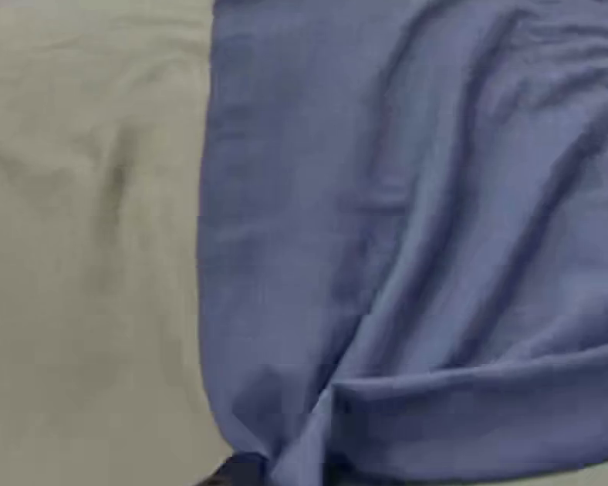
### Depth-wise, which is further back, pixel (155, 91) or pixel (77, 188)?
Pixel (155, 91)

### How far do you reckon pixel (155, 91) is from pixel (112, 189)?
9.3 cm

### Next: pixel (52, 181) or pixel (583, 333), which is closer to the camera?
Pixel (583, 333)

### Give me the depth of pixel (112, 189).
21.1 cm

